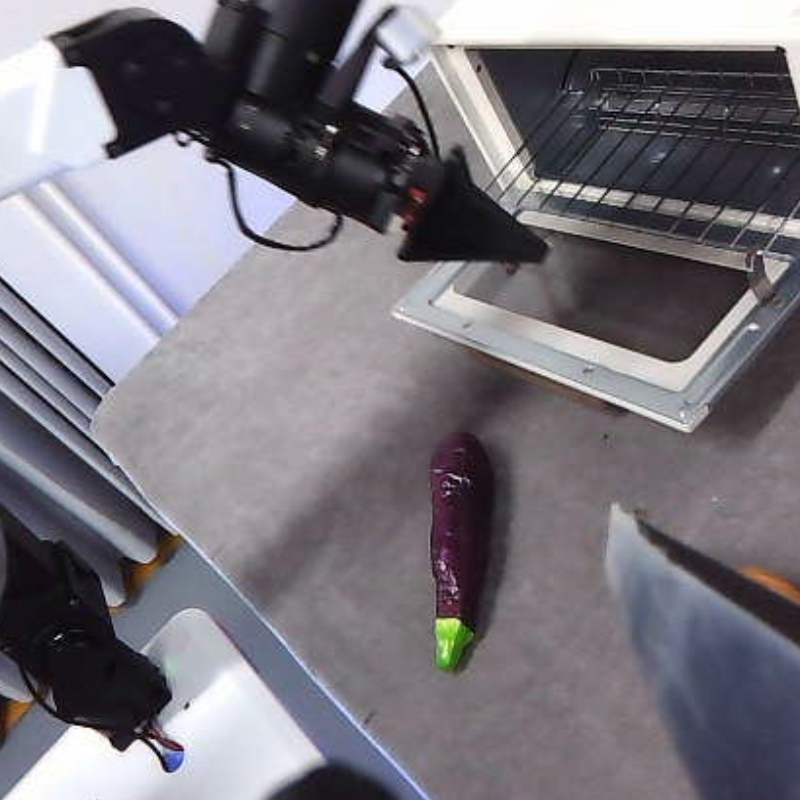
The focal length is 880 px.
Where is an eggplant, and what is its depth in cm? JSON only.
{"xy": [462, 476], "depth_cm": 61.2}
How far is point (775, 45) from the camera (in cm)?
46.4
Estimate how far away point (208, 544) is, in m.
0.752
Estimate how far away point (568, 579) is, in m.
0.558
